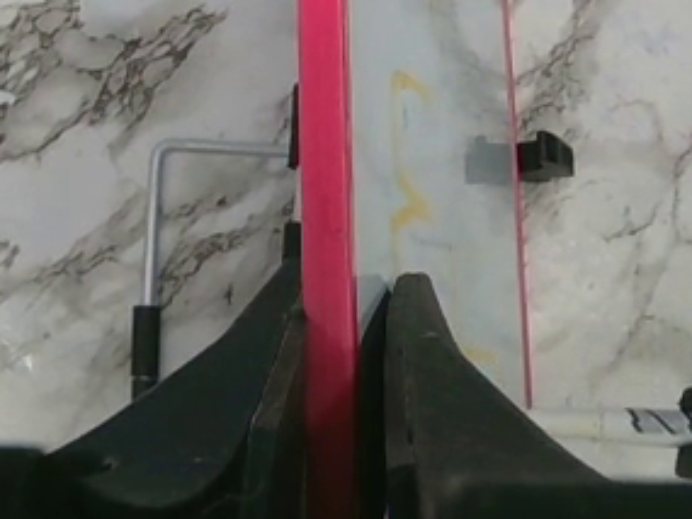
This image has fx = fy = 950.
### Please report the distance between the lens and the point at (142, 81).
Close to 0.371 m.

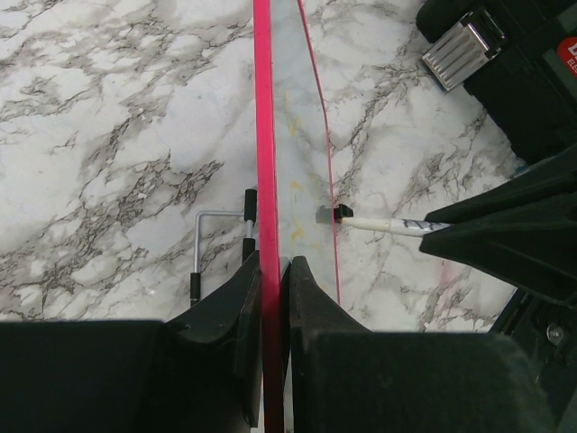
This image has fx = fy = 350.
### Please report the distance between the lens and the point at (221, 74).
Close to 0.413 m.

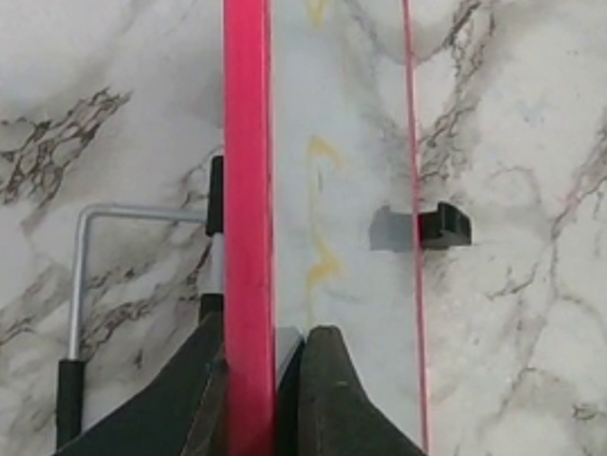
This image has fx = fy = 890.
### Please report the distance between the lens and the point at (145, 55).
Close to 0.390 m.

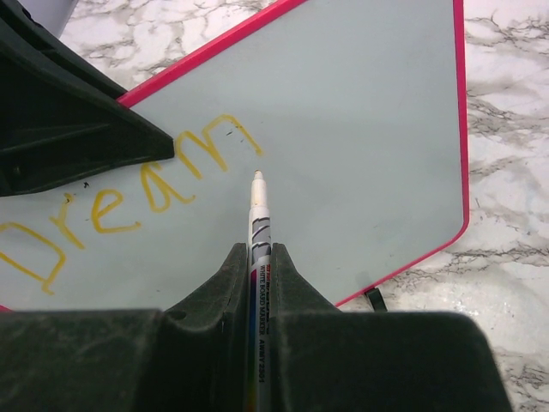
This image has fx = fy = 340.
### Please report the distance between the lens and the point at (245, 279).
Close to 0.112 m.

